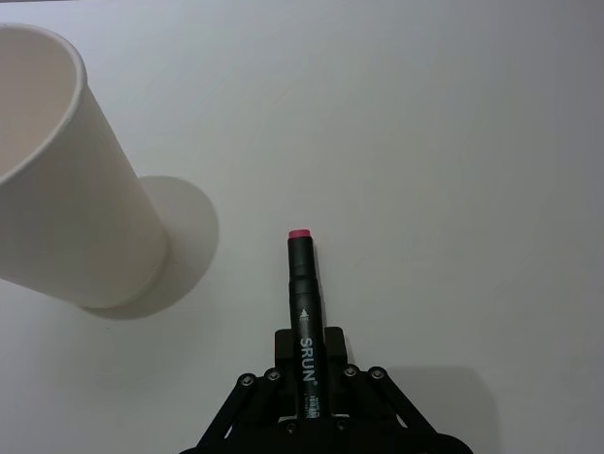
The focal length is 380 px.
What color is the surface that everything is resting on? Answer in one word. White
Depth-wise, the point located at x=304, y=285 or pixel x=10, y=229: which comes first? pixel x=10, y=229
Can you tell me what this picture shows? A black gripper is at a black marker with a pinkish-red end on a plain white surface, with a white cup to the left.
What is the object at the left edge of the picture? A plain white cup
